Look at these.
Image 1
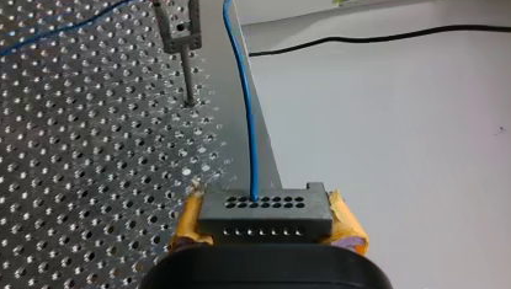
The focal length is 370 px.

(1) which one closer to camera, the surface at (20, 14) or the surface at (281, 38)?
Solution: the surface at (20, 14)
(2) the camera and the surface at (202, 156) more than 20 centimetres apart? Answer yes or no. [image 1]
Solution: yes
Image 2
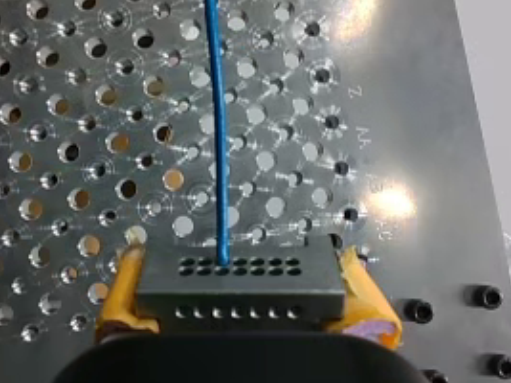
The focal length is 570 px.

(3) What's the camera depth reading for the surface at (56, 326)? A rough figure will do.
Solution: roughly 23 centimetres
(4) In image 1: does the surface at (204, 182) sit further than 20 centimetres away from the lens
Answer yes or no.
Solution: yes
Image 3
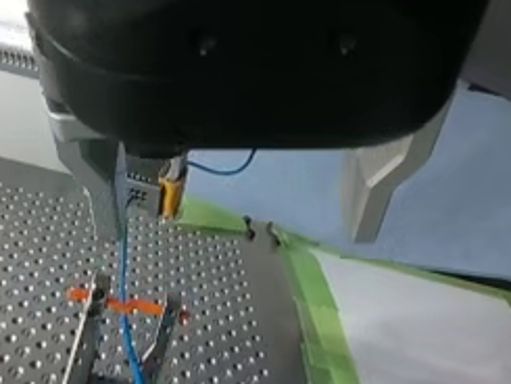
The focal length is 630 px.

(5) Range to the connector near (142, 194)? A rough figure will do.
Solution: roughly 40 centimetres
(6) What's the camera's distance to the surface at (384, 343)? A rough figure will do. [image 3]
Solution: roughly 57 centimetres
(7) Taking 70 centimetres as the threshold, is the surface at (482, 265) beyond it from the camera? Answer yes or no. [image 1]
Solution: yes
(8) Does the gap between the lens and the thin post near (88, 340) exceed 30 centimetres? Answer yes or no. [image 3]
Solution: no
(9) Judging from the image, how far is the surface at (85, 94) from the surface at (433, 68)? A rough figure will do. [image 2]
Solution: roughly 15 centimetres
